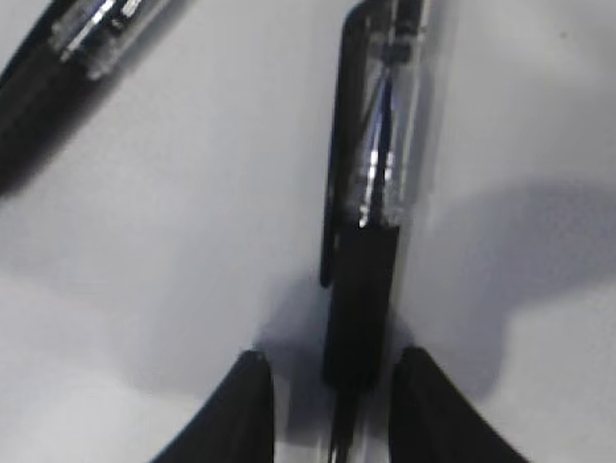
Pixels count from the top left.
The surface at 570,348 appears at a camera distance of 11.6 cm.
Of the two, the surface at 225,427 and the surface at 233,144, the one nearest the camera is the surface at 225,427.
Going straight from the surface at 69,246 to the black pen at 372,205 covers 5.6 cm.
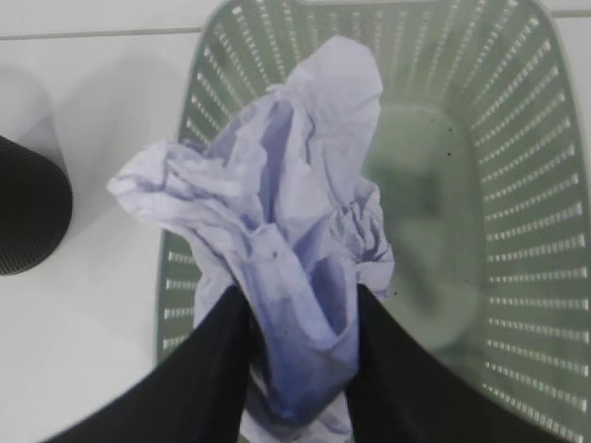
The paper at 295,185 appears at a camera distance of 10.4 cm.
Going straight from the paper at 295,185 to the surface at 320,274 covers 2.1 cm.
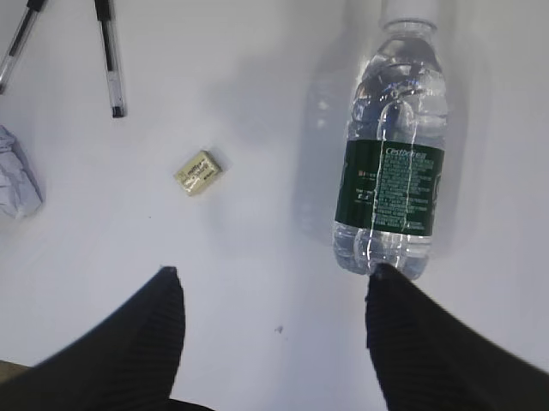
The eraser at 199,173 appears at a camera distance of 32.6 cm.
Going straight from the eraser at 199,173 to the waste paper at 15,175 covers 16.7 cm.
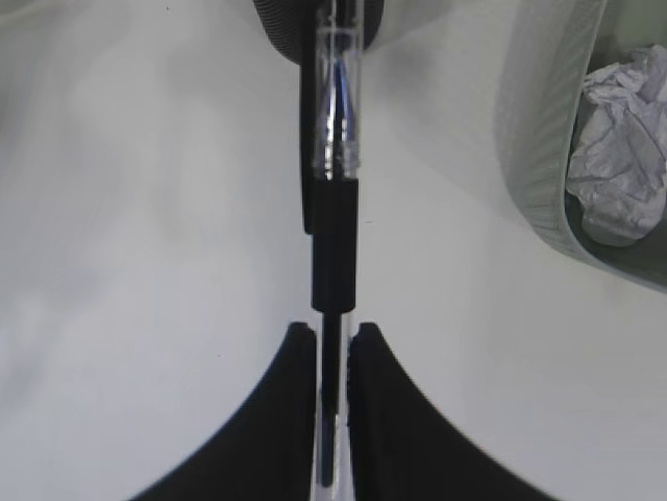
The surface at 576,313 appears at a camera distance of 32.4 cm.
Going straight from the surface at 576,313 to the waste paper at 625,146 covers 10.7 cm.
